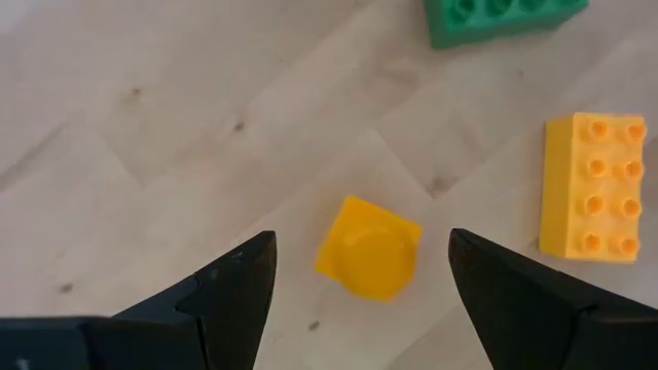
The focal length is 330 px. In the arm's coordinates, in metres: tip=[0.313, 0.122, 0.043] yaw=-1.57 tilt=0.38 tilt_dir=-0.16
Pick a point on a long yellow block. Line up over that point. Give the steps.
Long yellow block: at (594, 187)
Spot straight below the gripper: (356, 240)
Offset right in the picture ~ 0.105 m
Offset up in the picture ~ 0.020 m
Picture right, in the arm's axes = (cos(yaw), sin(yaw)) = (cos(-1.57), sin(-1.57)) = (0.001, -1.000)
Picture up, in the arm's axes = (-sin(yaw), cos(yaw)) = (1.000, 0.001)
Move = offset right * picture right + offset up * picture up = 0.105 * (0.001, -1.000) + 0.020 * (1.000, 0.001) = (0.020, -0.105) m
New position = tip + move = (0.313, 0.122) + (0.020, -0.105) = (0.333, 0.017) m
Distance to move = sqrt(0.020**2 + (-0.105)**2) = 0.107 m
Lined up to begin with (within 0.02 m)? 0.107 >= 0.02, so no
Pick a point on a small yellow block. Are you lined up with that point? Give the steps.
Small yellow block: at (367, 250)
Spot straight below the gripper: (356, 240)
Offset right in the picture ~ 0.004 m
Offset up in the picture ~ -0.004 m
Picture right, in the arm's axes = (cos(yaw), sin(yaw)) = (cos(-1.57), sin(-1.57)) = (0.001, -1.000)
Picture up, in the arm's axes = (-sin(yaw), cos(yaw)) = (1.000, 0.001)
Move = offset right * picture right + offset up * picture up = 0.004 * (0.001, -1.000) + (-0.004) * (1.000, 0.001) = (-0.004, -0.004) m
New position = tip + move = (0.313, 0.122) + (-0.004, -0.004) = (0.309, 0.118) m
Distance to move = sqrt((-0.004)**2 + (-0.004)**2) = 0.006 m
Lined up (within 0.02 m)? 0.006 < 0.02, so yes
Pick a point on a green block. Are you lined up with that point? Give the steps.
Green block: at (502, 16)
Spot straight below the gripper: (356, 240)
Offset right in the picture ~ 0.064 m
Offset up in the picture ~ 0.092 m
Picture right, in the arm's axes = (cos(yaw), sin(yaw)) = (cos(-1.57), sin(-1.57)) = (0.001, -1.000)
Picture up, in the arm's axes = (-sin(yaw), cos(yaw)) = (1.000, 0.001)
Move = offset right * picture right + offset up * picture up = 0.064 * (0.001, -1.000) + 0.092 * (1.000, 0.001) = (0.092, -0.064) m
New position = tip + move = (0.313, 0.122) + (0.092, -0.064) = (0.405, 0.058) m
Distance to move = sqrt(0.092**2 + (-0.064)**2) = 0.112 m
Lined up (within 0.02 m)? 0.112 >= 0.02, so no
